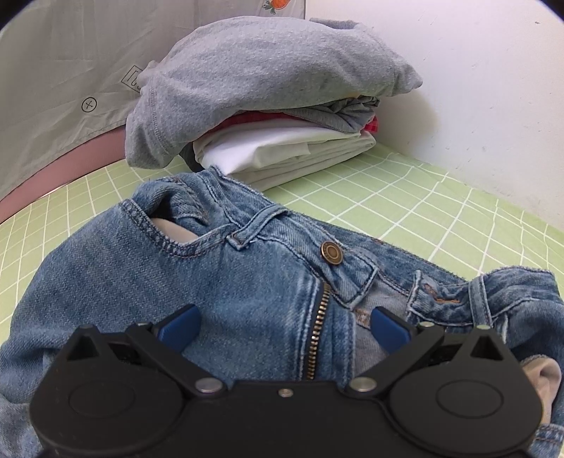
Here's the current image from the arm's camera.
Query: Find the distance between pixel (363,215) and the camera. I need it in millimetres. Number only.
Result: 247
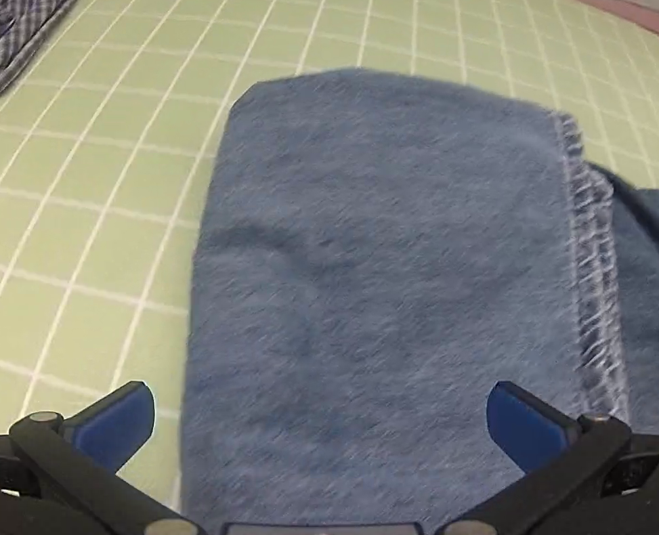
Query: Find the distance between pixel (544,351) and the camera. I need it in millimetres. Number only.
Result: 205
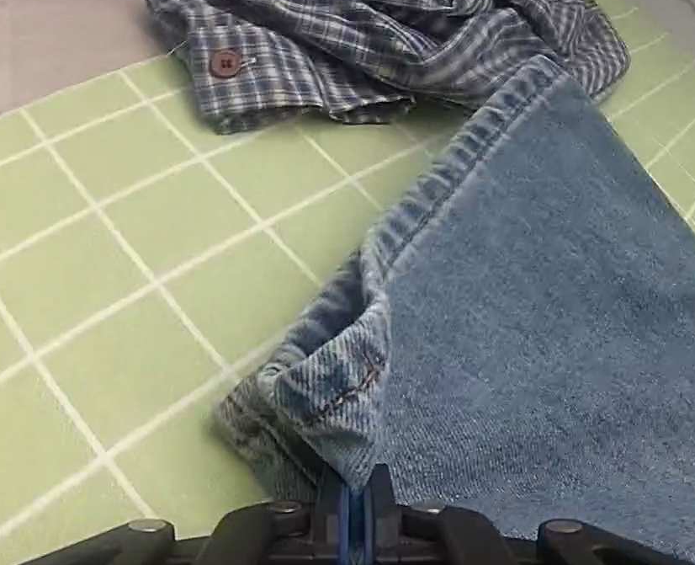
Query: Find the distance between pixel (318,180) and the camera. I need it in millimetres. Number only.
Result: 248
